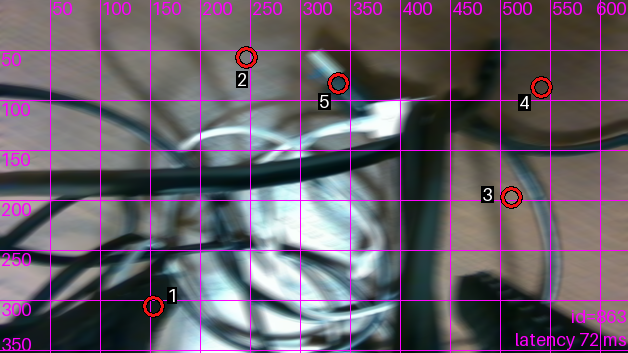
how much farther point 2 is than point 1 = 4 centimetres
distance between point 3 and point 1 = 15 centimetres
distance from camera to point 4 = 13 centimetres
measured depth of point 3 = 14 centimetres
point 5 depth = 13 centimetres
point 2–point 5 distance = 4 centimetres
